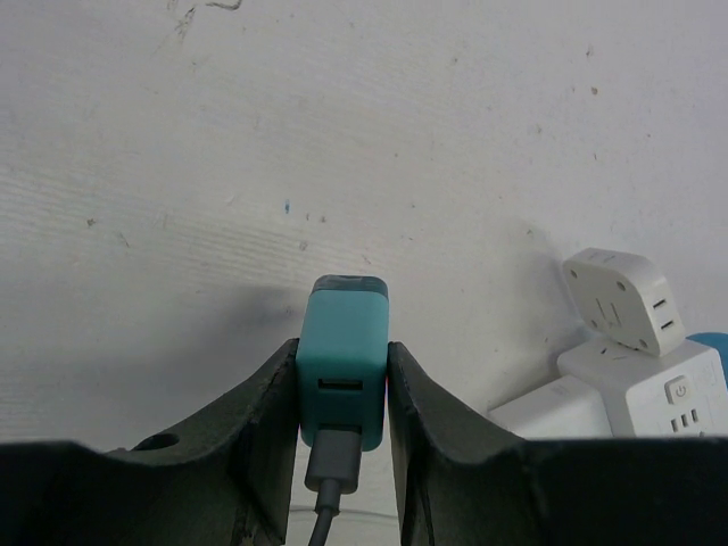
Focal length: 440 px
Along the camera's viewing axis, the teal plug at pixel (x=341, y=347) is 4.9 inches out.
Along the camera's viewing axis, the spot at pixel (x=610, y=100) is 12.8 inches out.
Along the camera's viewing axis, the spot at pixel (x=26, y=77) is 6.2 inches out.
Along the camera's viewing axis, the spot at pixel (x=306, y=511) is 8.1 inches out.
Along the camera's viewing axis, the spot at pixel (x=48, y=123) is 6.3 inches out.
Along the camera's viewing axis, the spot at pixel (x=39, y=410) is 6.2 inches out.
